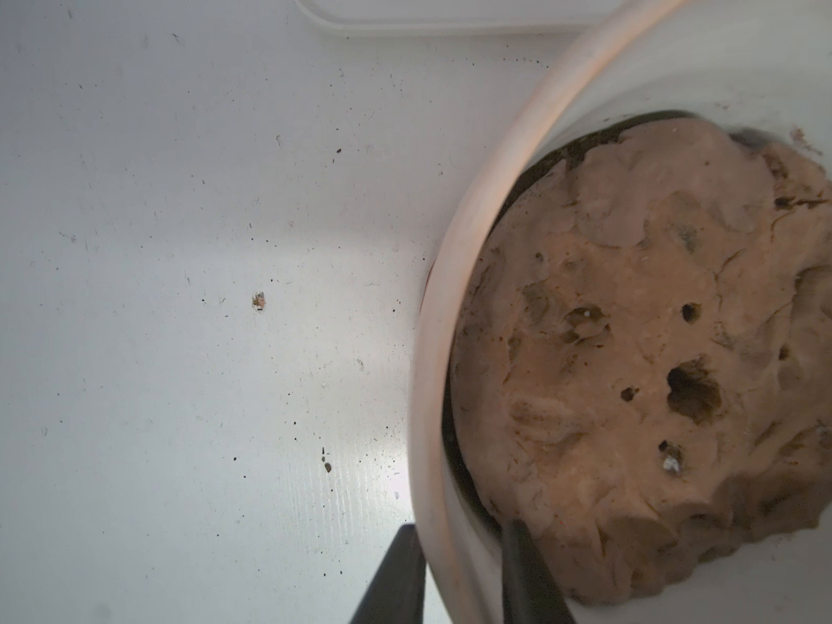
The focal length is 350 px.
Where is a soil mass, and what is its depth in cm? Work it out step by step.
Pixel: (666, 352)
Edge pixels: (582, 159), (743, 543)
Apparent size = sqrt((743 - 582)^2 + (543 - 159)^2) = 416 px
Actual size: about 14.7 cm
Distance from the camera = focal length * actual size / apparent size = 350 * 14.7 / 416 = 12.4 cm
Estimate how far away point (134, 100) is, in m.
0.186
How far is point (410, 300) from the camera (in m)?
0.203
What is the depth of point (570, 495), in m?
0.118
